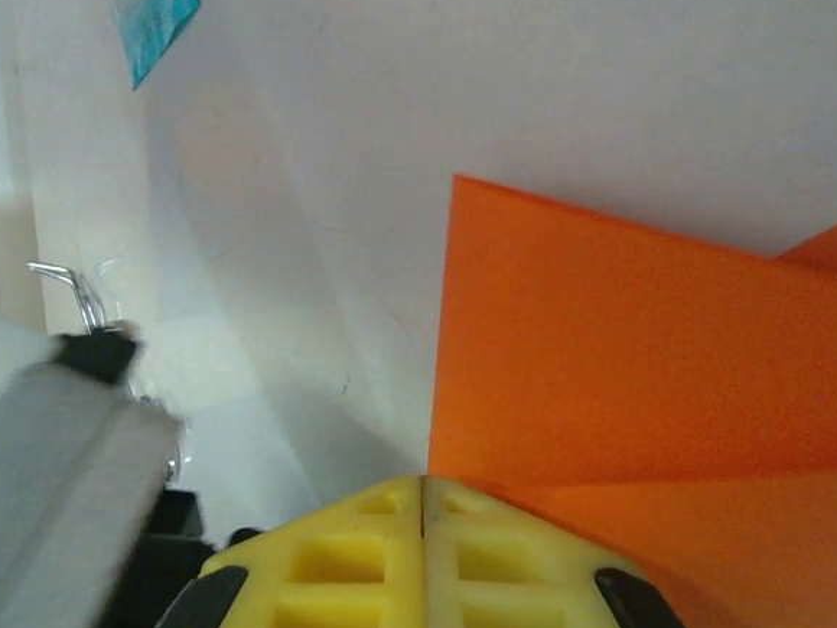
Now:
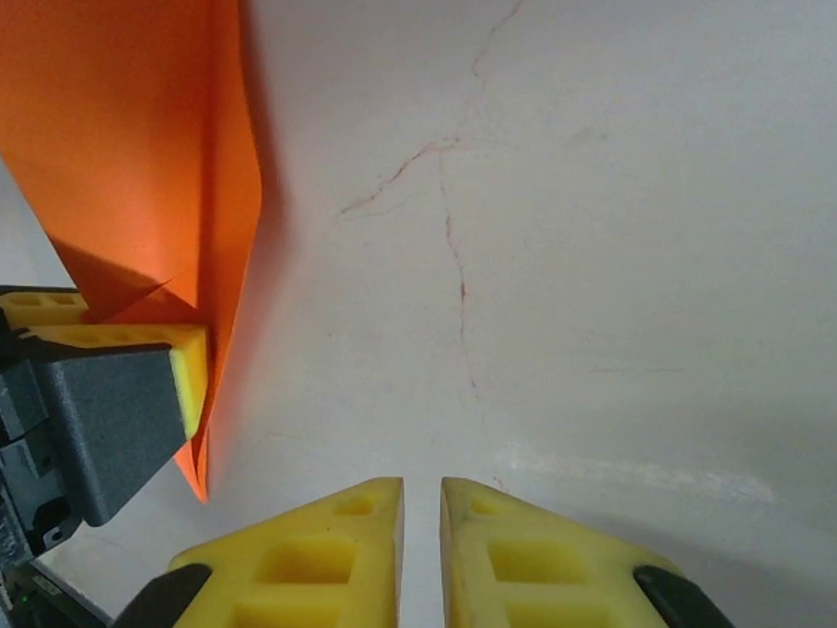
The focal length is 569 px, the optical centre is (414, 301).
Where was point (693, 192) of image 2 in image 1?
out of view
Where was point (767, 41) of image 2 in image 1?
out of view
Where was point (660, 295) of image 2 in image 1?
out of view
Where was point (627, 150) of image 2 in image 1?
out of view
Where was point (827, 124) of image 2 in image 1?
out of view
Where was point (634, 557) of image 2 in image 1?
on the gripper
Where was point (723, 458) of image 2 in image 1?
out of view
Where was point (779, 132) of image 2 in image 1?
out of view
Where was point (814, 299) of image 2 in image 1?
out of view
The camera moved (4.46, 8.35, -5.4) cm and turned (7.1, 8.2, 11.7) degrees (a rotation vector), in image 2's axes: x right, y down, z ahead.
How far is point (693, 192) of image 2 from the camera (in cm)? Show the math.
In image 1: out of view, so can't triangulate
Depth by eye: about 10.3 cm
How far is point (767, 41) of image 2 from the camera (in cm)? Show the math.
In image 1: out of view, so can't triangulate
Depth by eye: about 9.2 cm
